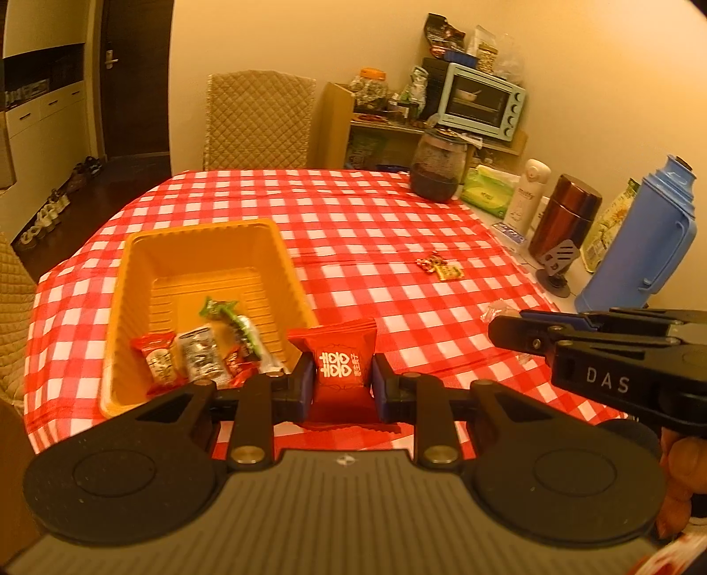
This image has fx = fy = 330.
Q: distance between the red snack packet at (338,367) and the yellow tray at (133,283)? 33.1 centimetres.
Q: distance between point (229,265) and point (96,397)? 26.3 centimetres.
Q: distance between point (537,237) and point (395,339)? 47.2 centimetres.
